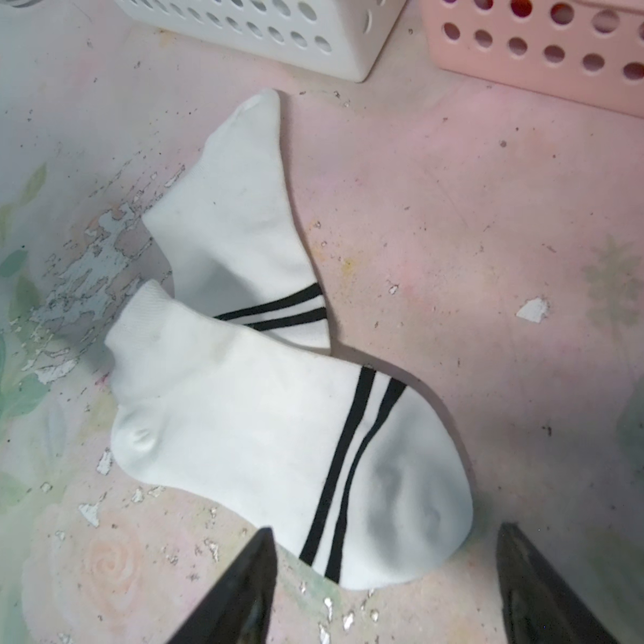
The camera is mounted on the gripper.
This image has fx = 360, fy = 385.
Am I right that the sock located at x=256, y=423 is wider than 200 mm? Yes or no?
no
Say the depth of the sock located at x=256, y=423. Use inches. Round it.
It's about 7 in away.
